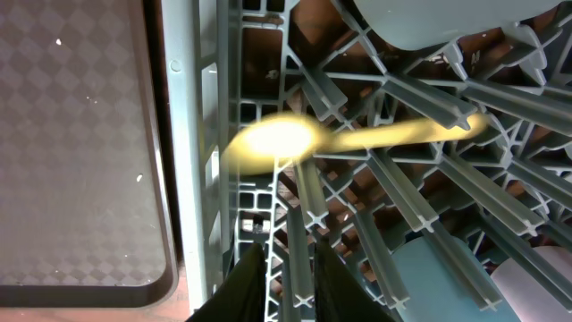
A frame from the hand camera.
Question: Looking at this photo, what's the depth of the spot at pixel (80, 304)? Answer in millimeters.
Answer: Seen from the camera, the spot at pixel (80, 304) lies at a depth of 268 mm.

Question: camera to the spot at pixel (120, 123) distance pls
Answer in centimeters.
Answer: The range from the camera to the spot at pixel (120, 123) is 20.1 cm.

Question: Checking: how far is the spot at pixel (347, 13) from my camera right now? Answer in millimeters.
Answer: The camera sees the spot at pixel (347, 13) at a depth of 168 mm.

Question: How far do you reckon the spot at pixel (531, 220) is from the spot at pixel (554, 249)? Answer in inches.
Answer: Straight-line distance, the spot at pixel (531, 220) to the spot at pixel (554, 249): 5.4 in.

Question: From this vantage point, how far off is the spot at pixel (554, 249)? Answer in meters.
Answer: Measured from the camera, the spot at pixel (554, 249) is 0.228 m away.

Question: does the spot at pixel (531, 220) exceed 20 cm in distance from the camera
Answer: No.

